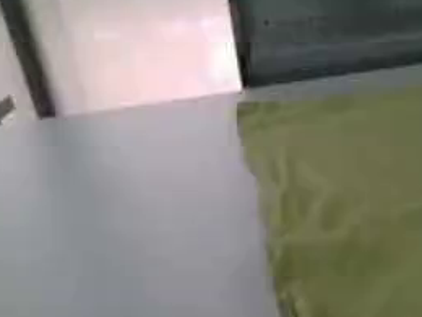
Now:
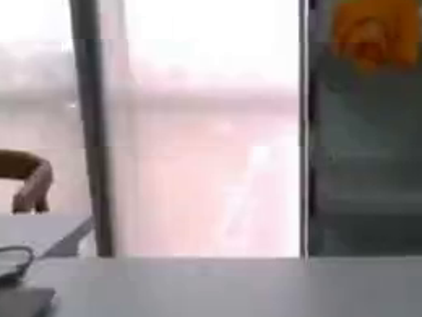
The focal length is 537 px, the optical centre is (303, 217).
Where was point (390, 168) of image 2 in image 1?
[325, 24]
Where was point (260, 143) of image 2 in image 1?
[194, 20]
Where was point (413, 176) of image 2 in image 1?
[347, 28]
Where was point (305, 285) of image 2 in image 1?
[212, 113]
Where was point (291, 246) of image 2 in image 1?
hidden
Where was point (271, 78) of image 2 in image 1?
out of view
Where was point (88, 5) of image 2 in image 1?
out of view
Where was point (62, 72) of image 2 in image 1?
out of view
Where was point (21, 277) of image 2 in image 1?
out of view
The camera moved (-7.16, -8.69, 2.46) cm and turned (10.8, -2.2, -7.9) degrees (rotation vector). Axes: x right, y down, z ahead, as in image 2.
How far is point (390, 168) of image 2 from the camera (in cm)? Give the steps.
Same point in image 1: (325, 24)
Lens distortion: small
Without the rotation = (325, 24) rotated by (-10.8, 2.2, 7.9) degrees = (363, 137)
Shift in y = 137 - 168 = -31 px
Pixels from centre = 137 - 217 = -80 px
Depth = (focal length × move down - pixels from centre × move ahead) / shift = (537 × (-8.69) - (-80) × 2.46) / (-31) = (-4666.53 - (-196.8)) / (-31) = -4469.73 / (-31) = 144.2 cm
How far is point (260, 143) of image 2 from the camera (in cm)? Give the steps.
Same point in image 1: (194, 20)
Lens distortion: small
Without the rotation = (194, 20) rotated by (-10.8, 2.2, 7.9) degrees = (240, 118)
Shift in y = 118 - 143 = -25 px
Pixels from centre = 118 - 217 = -99 px
Depth = (focal length × move down - pixels from centre × move ahead) / shift = (537 × (-8.69) - (-99) × 2.46) / (-25) = (-4666.53 - (-243.54)) / (-25) = -4422.99 / (-25) = 176.9 cm
